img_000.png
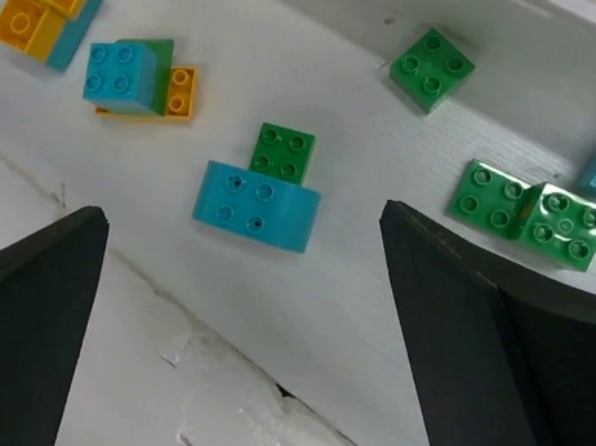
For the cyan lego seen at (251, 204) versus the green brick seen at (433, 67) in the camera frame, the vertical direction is down.
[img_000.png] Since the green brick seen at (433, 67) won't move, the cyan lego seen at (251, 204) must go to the right in the image to meet it.
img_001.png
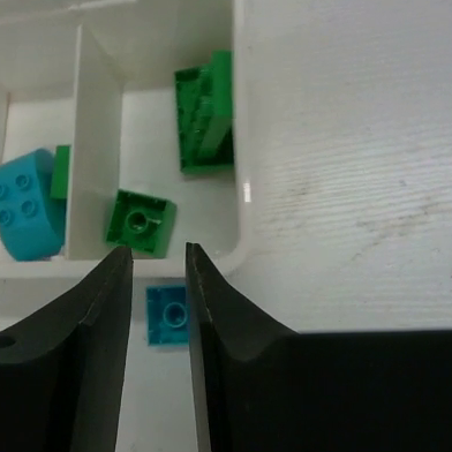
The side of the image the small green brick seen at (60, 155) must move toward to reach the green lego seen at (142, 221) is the right.
